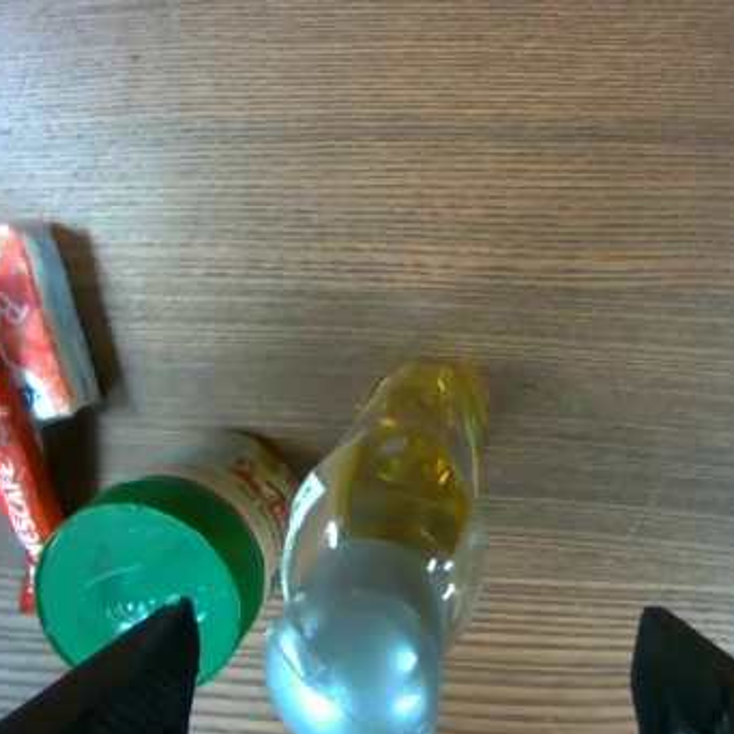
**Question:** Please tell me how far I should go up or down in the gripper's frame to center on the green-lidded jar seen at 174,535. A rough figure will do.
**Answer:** The gripper's vertical error to the green-lidded jar seen at 174,535, expressed in its own frame, is 0.05 m down.

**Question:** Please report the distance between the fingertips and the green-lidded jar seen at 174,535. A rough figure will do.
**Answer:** Measured from the fingertips, the green-lidded jar seen at 174,535 is 0.13 m away.

